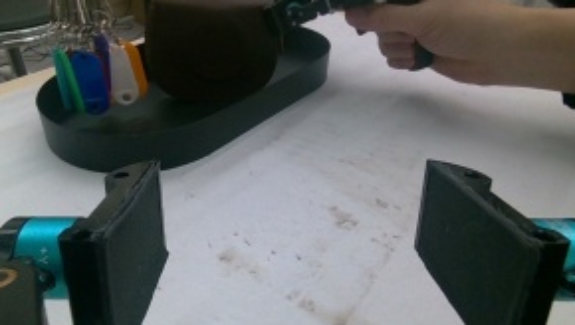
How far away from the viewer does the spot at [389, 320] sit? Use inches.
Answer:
8.0 inches, roughly.
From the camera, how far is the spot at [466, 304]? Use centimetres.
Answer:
About 9.1 centimetres from the camera.
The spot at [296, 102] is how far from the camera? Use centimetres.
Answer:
Looks like 39.4 centimetres.
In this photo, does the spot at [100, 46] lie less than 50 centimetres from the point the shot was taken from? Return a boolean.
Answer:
True
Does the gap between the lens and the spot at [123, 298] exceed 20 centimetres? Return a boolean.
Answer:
False
